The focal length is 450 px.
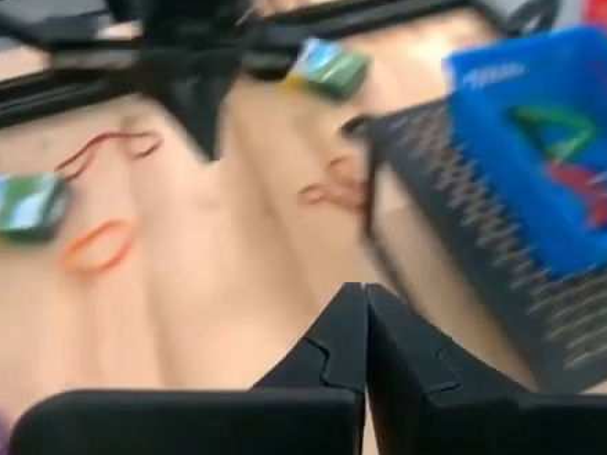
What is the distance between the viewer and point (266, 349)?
1.224 ft

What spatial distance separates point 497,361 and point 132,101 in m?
0.52

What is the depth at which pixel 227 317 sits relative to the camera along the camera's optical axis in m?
0.39

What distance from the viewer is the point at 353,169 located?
1.587 ft

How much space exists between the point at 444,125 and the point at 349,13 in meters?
0.42

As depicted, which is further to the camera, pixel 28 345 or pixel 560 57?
pixel 28 345

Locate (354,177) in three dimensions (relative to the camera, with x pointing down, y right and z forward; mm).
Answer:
(-53, 55, 477)

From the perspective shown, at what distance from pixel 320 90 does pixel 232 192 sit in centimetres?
18.0

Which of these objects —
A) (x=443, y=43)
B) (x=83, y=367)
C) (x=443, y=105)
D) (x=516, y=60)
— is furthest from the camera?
(x=443, y=43)

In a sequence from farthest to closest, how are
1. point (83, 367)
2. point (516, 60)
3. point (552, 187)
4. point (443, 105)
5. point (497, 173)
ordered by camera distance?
point (83, 367), point (443, 105), point (516, 60), point (497, 173), point (552, 187)

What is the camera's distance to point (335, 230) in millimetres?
439

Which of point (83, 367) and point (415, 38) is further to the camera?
point (415, 38)

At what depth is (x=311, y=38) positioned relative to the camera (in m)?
0.62

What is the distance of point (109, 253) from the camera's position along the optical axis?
1.455 ft

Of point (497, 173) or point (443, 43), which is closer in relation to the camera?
point (497, 173)

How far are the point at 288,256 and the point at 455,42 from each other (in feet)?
1.34

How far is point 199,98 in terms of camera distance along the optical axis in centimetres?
32.1

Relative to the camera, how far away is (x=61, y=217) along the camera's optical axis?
475 mm

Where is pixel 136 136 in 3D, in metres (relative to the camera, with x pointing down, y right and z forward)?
(-0.109, -0.199, 0.542)

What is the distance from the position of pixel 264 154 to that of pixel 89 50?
0.23 metres

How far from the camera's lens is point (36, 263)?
0.44 m

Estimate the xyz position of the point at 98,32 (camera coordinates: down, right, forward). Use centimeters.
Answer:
(-12.7, -13.3, 29.5)

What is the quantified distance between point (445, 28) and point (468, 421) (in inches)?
27.02
